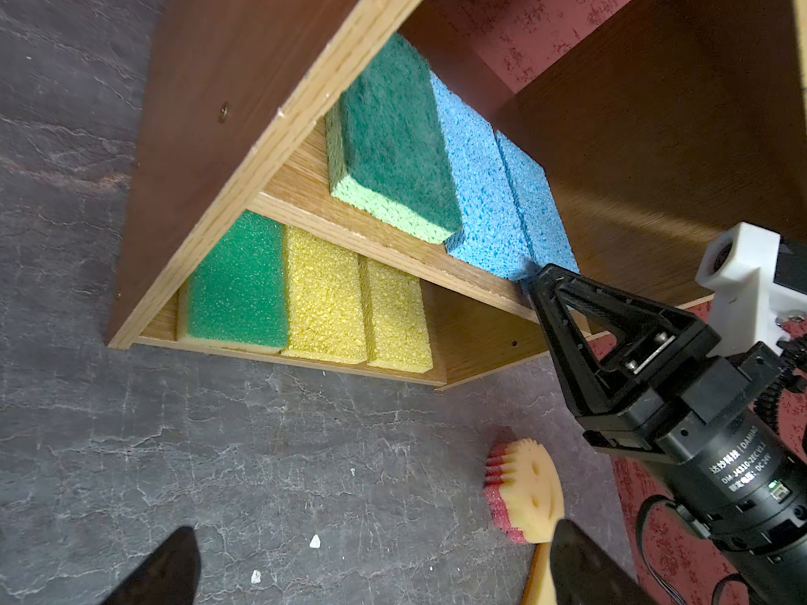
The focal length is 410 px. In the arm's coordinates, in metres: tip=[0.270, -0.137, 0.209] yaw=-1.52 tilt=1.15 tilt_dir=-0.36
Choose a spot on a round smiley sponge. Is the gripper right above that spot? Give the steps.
Round smiley sponge: pixel (530, 492)
Where the gripper would land: (120, 563)
Gap right in the image ~ 0.375 m
Gap up in the image ~ 0.060 m
Image right, in the arm's axes = (cos(yaw), sin(yaw)) = (cos(-1.52), sin(-1.52)) = (0.051, -0.999)
Image up, in the arm's axes = (-sin(yaw), cos(yaw)) = (0.999, 0.051)
Move = gap right * image right + gap up * image up = 0.375 * (0.051, -0.999) + 0.060 * (0.999, 0.051) = (0.079, -0.372) m
New position = tip + move = (0.270, -0.137) + (0.079, -0.372) = (0.349, -0.509) m
Distance to move = sqrt(0.079**2 + (-0.372)**2) = 0.380 m
Lined up (within 0.02 m)? 0.380 >= 0.02, so no
